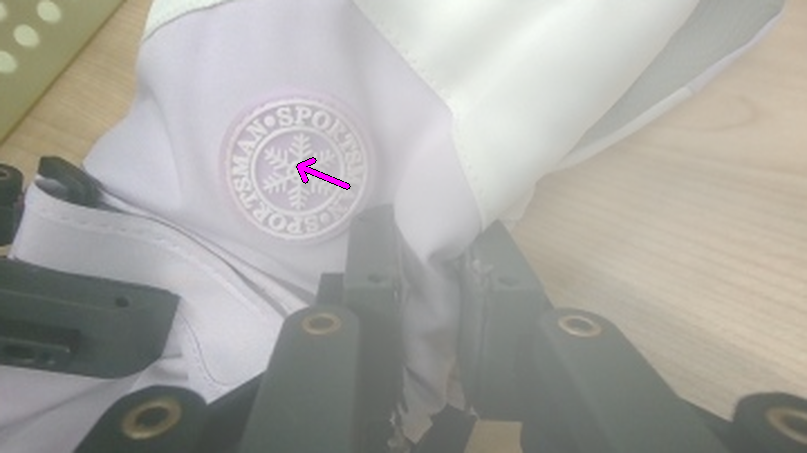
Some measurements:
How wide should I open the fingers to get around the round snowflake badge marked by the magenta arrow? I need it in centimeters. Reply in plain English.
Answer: To fit around the round snowflake badge marked by the magenta arrow, the fingers should spread 2.7 centimetres.
